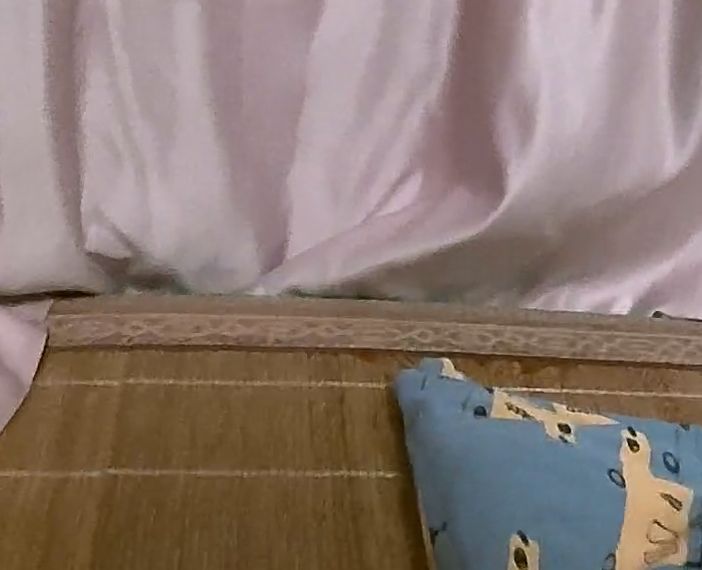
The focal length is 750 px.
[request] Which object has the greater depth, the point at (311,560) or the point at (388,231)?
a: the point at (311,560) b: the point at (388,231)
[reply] b
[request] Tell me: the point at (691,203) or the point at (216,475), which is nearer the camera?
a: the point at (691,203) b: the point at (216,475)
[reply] b
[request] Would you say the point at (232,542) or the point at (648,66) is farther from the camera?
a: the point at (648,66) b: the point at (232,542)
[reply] a
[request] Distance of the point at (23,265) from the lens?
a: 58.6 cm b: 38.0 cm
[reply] b
